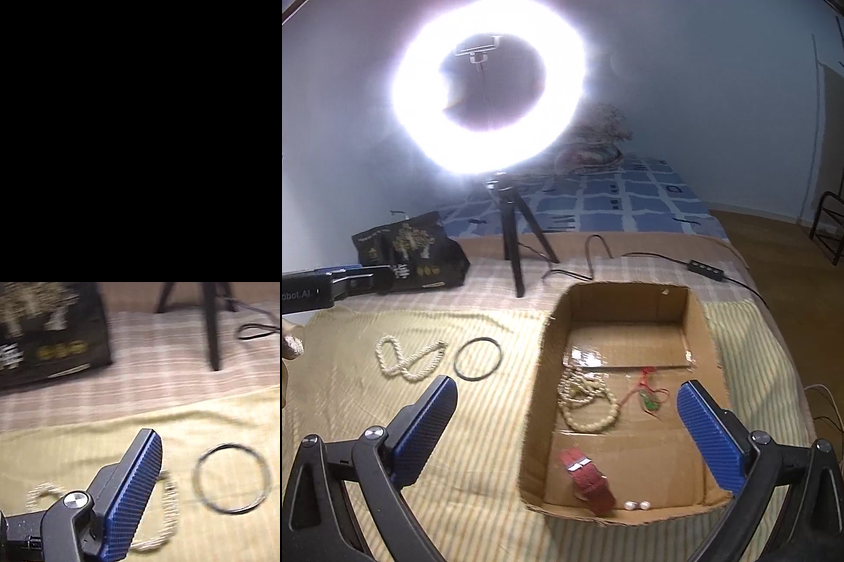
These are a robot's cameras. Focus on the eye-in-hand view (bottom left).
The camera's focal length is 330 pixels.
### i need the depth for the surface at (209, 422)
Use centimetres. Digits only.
32.6

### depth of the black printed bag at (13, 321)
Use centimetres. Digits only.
31.6

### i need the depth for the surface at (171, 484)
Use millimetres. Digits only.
300

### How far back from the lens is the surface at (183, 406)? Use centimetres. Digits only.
33.6

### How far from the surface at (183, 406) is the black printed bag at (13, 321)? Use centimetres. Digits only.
20.1

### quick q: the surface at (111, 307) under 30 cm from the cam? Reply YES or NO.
NO.

